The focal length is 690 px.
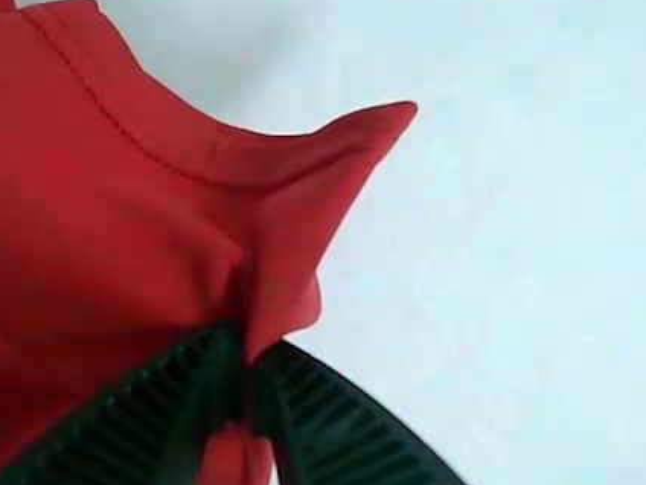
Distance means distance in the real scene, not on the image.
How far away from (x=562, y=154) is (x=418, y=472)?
5.43 inches

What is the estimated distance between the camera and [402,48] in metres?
0.197

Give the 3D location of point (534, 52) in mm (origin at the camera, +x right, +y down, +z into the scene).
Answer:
(61, -55, 204)

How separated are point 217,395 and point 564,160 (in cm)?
13.2

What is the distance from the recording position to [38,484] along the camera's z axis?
8.6 centimetres

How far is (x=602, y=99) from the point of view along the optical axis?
0.207m

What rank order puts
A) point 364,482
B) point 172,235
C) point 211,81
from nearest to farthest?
1. point 364,482
2. point 172,235
3. point 211,81

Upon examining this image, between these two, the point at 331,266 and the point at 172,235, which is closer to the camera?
the point at 172,235

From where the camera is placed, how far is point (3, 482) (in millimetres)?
86

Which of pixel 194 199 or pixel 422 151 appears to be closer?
pixel 194 199

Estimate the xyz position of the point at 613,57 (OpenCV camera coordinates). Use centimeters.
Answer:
(8.5, -5.4, 20.8)

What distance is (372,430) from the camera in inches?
3.99

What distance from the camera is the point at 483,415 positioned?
0.200 m

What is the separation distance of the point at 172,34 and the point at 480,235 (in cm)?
10.3

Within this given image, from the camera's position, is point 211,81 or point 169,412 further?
point 211,81

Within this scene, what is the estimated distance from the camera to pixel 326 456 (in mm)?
96

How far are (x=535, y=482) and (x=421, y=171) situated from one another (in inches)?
3.75

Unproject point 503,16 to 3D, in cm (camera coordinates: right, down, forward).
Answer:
(5.2, -6.5, 20.2)

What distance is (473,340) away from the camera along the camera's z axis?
199mm

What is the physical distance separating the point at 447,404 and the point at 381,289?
0.038 meters

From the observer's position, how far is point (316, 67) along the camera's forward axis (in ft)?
0.629

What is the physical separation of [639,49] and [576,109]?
26 millimetres

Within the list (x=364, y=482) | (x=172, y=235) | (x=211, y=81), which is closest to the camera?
(x=364, y=482)
